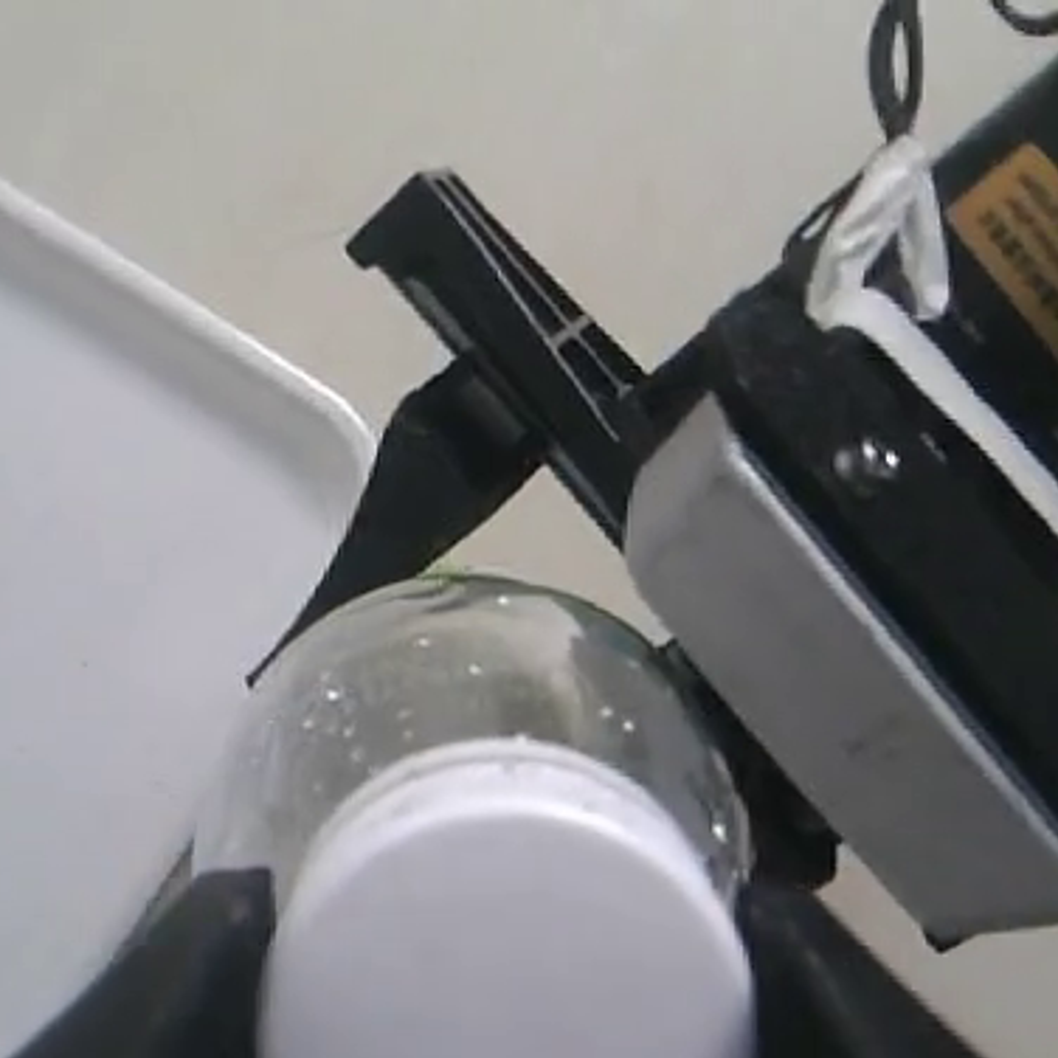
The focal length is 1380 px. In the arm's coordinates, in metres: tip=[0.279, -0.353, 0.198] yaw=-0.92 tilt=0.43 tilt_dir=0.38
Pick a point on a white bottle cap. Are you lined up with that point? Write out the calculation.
White bottle cap: at (510, 1042)
Where the gripper would land: (398, 790)
Offset right in the picture ≈ -0.004 m
Offset up in the picture ≈ 0.000 m
Picture right, in the arm's axes = (cos(yaw), sin(yaw)) = (cos(-0.92), sin(-0.92)) = (0.606, -0.796)
Picture up, in the arm's axes = (-sin(yaw), cos(yaw)) = (0.796, 0.606)
Move = offset right · picture right + offset up · picture up = -0.004 · (0.606, -0.796) + 0.000 · (0.796, 0.606) = (-0.002, 0.003) m
Target = tip + move = (0.279, -0.353) + (-0.002, 0.003) = (0.277, -0.350) m
Length of the move = √((-0.002)² + 0.003²) = 0.004 m
Lined up (within 0.02 m)? 0.004 < 0.02, so yes
